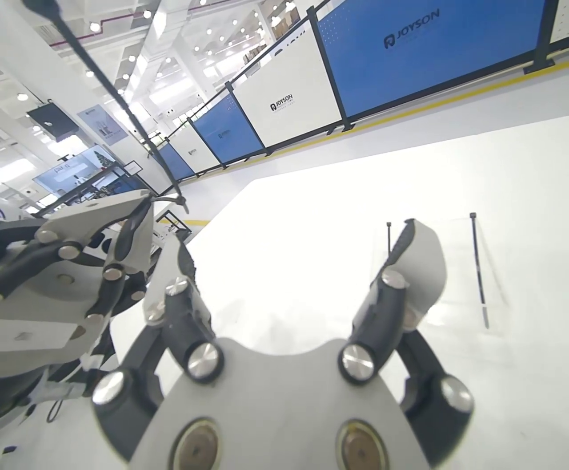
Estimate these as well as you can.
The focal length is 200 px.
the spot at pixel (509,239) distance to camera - 0.20m
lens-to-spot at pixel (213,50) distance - 4.87m
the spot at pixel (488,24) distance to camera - 1.38m
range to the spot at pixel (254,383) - 0.05m
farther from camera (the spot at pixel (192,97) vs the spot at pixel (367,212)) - the spot at pixel (192,97)
